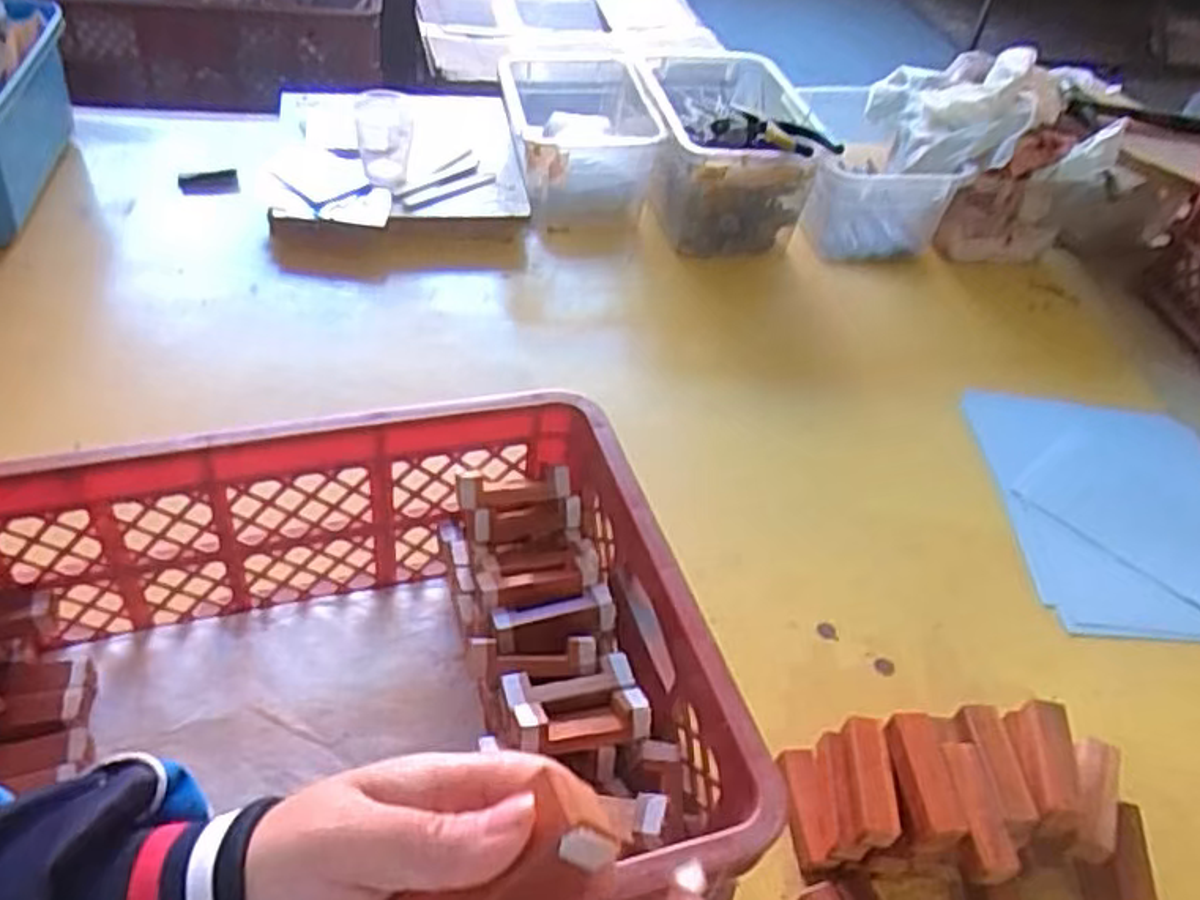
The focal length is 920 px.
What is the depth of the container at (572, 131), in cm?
114.3
